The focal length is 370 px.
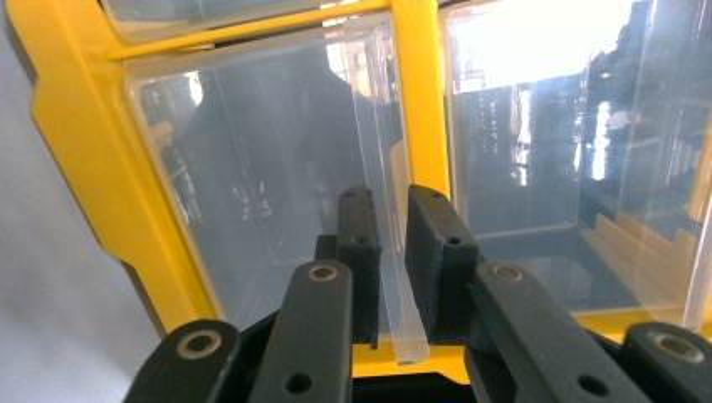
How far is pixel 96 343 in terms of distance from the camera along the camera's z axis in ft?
0.39

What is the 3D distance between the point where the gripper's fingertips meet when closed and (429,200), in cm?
2.7

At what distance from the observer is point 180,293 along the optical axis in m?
0.12

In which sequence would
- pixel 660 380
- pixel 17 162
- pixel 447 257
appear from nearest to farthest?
pixel 660 380 < pixel 447 257 < pixel 17 162

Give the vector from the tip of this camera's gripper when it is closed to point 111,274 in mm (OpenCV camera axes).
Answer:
(-95, 20, 16)

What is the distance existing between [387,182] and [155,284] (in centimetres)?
9.3

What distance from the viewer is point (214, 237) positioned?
108mm

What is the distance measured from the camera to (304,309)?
6.1cm

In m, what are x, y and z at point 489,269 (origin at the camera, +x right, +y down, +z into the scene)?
(0.027, 0.014, 0.074)

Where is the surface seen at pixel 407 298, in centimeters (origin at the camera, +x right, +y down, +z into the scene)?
(1.4, 2.7, 10.1)

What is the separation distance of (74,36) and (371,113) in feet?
0.27

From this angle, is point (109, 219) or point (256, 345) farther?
point (109, 219)

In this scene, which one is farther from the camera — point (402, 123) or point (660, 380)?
point (402, 123)

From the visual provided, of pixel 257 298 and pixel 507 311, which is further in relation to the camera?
pixel 257 298

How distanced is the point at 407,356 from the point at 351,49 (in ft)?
0.28

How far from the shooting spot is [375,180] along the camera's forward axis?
0.09 metres

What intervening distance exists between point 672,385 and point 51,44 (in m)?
0.15

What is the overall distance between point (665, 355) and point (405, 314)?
0.06m

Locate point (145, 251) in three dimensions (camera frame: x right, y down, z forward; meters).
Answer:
(-0.071, 0.017, 0.122)

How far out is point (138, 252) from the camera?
12.3cm

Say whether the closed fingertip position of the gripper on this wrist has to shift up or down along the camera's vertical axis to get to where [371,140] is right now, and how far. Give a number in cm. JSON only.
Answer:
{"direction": "up", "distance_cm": 2.1}

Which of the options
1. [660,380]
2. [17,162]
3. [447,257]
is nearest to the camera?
[660,380]

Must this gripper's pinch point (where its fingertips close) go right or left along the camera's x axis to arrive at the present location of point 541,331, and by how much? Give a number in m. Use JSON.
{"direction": "right", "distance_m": 0.021}

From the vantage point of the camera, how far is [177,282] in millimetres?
118

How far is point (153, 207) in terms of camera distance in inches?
4.53

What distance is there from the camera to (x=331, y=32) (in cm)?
8.1

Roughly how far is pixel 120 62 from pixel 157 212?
0.04m
